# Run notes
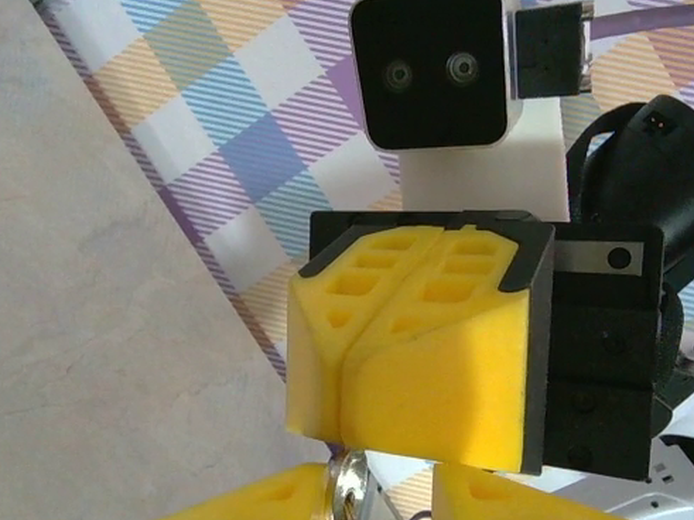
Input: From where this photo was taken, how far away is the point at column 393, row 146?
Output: around 0.163m
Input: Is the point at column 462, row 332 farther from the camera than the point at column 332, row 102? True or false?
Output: false
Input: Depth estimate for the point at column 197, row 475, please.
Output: around 0.452m
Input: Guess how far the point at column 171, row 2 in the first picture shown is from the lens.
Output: around 0.746m
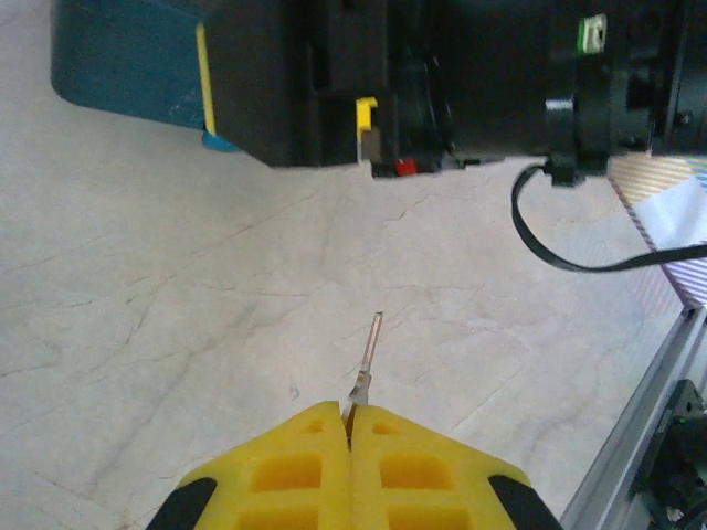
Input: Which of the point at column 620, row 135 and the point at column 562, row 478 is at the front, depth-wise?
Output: the point at column 620, row 135
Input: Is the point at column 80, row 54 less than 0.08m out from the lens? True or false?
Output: false
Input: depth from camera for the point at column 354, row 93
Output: around 0.111m
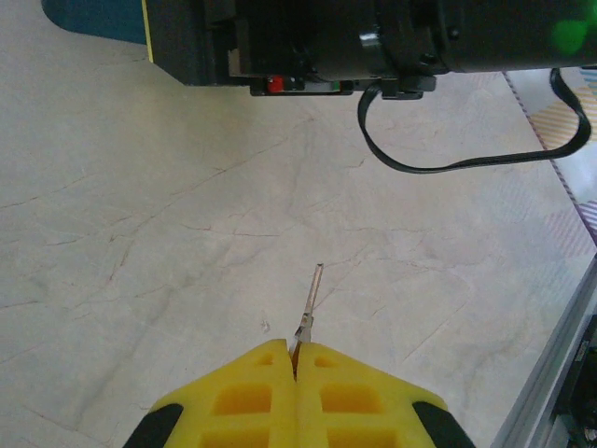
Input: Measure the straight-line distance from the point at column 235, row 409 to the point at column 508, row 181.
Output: around 0.485m
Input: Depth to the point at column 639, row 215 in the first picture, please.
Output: around 0.199m
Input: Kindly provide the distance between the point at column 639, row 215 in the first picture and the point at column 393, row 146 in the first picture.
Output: around 0.102m
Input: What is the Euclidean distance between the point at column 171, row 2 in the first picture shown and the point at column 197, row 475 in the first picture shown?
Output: around 0.600m
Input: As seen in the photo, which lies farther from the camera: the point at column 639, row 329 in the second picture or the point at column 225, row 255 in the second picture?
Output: the point at column 639, row 329 in the second picture
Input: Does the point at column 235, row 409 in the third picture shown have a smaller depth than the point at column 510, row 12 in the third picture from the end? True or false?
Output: true
